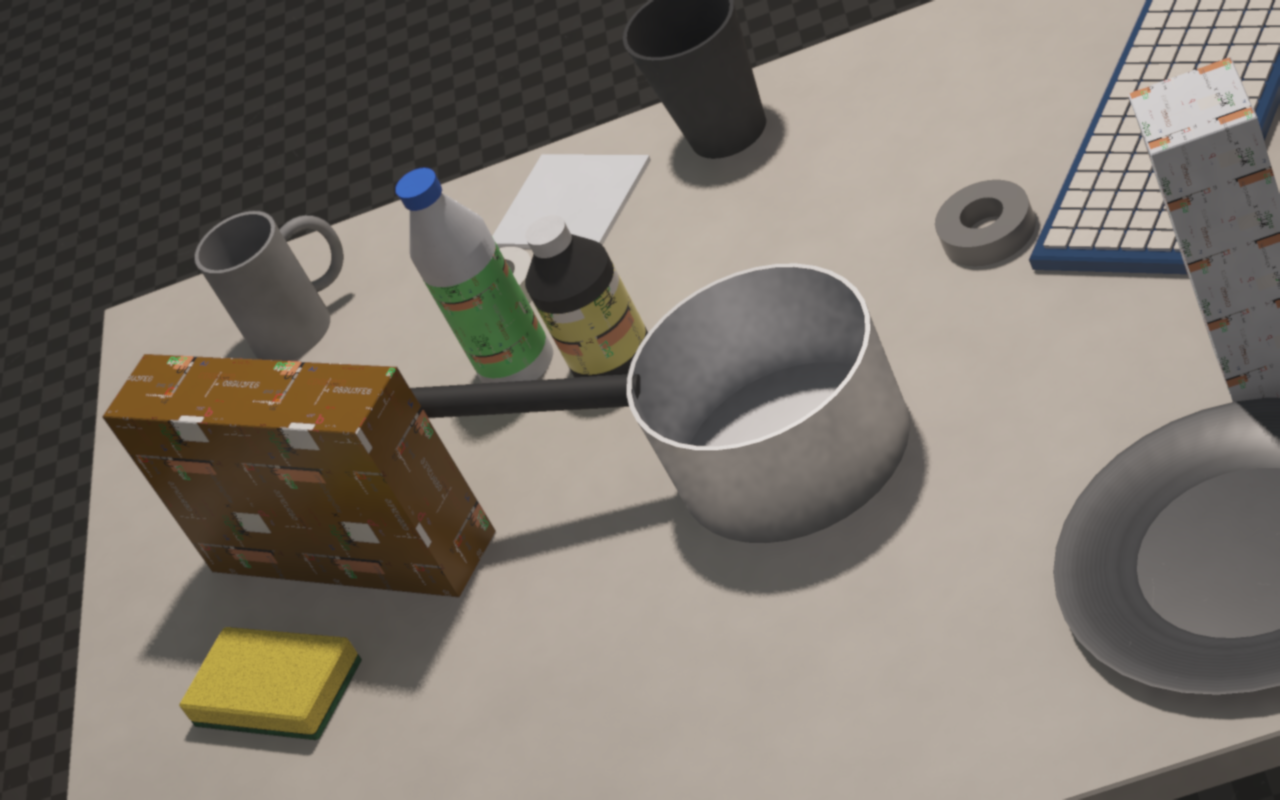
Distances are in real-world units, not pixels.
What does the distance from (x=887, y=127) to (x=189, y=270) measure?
5.178 ft

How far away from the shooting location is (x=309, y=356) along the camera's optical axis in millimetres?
2201

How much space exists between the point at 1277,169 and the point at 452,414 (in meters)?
0.590

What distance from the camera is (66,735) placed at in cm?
300.0

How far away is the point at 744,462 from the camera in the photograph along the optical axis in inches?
71.44

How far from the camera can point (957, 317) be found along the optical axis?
1958mm

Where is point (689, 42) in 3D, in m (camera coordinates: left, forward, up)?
(-0.038, 2.189, 0.277)

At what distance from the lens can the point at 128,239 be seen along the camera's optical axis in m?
3.623

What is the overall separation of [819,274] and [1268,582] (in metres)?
0.383

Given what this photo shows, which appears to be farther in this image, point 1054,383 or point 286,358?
point 286,358

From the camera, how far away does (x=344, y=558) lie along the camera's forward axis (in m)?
1.967

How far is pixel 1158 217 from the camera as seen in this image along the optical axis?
1932 millimetres

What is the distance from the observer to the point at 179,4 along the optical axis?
13.112 feet

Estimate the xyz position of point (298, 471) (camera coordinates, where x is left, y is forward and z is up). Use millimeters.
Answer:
(230, 1903, -48)

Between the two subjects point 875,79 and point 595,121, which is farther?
point 595,121

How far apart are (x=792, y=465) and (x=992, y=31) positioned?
507mm

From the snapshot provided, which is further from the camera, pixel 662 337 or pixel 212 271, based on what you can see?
pixel 212 271

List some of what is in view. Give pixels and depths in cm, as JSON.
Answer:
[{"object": "cup", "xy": [699, 72], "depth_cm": 211.4}, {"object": "sponge", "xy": [271, 683], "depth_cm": 191.7}]
